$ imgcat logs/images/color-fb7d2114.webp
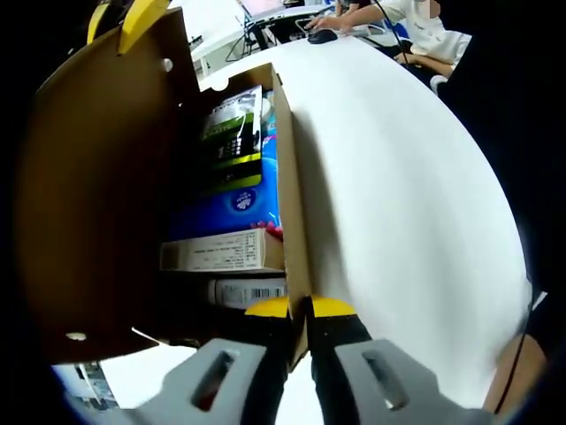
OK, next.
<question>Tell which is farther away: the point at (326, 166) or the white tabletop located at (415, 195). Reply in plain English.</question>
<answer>Between the point at (326, 166) and the white tabletop located at (415, 195), the object deeper in the scene is the point at (326, 166).</answer>
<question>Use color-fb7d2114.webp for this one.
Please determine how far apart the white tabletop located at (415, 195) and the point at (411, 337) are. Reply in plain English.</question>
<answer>Going straight from the white tabletop located at (415, 195) to the point at (411, 337) covers 145 mm.</answer>
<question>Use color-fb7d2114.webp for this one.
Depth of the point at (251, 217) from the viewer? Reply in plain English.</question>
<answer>Relative to the camera, the point at (251, 217) sits at a depth of 141 mm.</answer>
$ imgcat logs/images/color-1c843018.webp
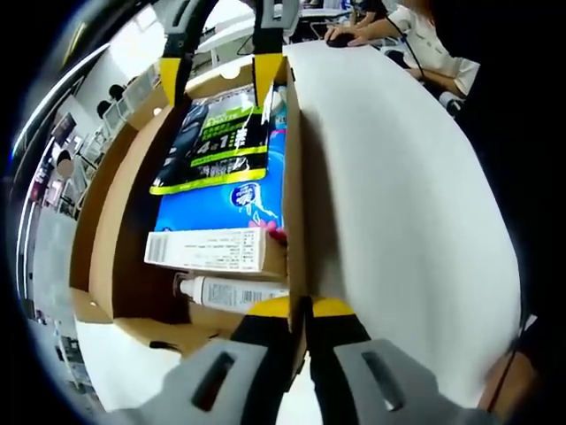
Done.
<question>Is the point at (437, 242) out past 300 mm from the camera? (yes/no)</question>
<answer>no</answer>
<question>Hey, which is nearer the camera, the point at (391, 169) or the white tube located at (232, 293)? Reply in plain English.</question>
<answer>Comparing the point at (391, 169) with the white tube located at (232, 293), the nearer to the camera is the white tube located at (232, 293).</answer>
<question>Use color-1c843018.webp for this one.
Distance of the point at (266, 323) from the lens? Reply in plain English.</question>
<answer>The point at (266, 323) has a depth from the camera of 77 mm.</answer>
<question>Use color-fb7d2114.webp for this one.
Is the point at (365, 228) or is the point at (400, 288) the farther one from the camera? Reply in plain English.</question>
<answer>In terms of distance to the camera, between the point at (365, 228) and the point at (400, 288) the larger belongs to the point at (365, 228).</answer>
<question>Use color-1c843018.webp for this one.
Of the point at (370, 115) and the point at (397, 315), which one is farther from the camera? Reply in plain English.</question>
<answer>Between the point at (397, 315) and the point at (370, 115), the object deeper in the scene is the point at (370, 115).</answer>
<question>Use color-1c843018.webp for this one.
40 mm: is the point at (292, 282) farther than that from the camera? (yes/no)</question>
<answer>yes</answer>
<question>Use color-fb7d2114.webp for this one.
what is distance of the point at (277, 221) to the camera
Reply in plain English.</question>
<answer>From where the picture was taken, the point at (277, 221) is about 139 mm away.</answer>
